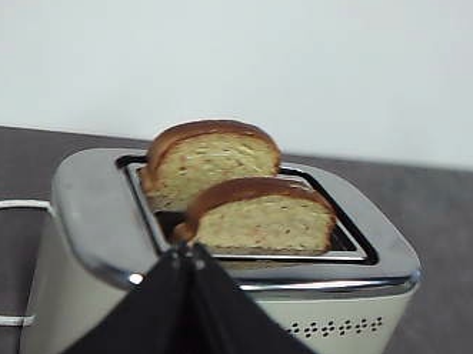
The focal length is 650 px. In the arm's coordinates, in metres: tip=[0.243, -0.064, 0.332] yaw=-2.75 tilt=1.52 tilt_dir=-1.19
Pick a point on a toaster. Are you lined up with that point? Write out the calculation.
Toaster: pixel (90, 220)
Going straight down, the gripper lands: below the picture
Error right in the picture ~ -0.025 m
Error up in the picture ~ 0.231 m
Picture right, in the arm's axes = (cos(yaw), sin(yaw)) = (cos(-2.75), sin(-2.75)) = (-0.924, -0.382)
Picture up, in the arm's axes = (-sin(yaw), cos(yaw)) = (0.382, -0.924)
Move = error right * picture right + error up * picture up = -0.025 * (-0.924, -0.382) + 0.231 * (0.382, -0.924) = (0.111, -0.204) m
Target = tip + move = (0.243, -0.064) + (0.111, -0.204) = (0.354, -0.268) m
Length of the move = sqrt(0.111**2 + (-0.204)**2) = 0.232 m
Lined up (within 0.02 m)? 0.232 >= 0.02, so no
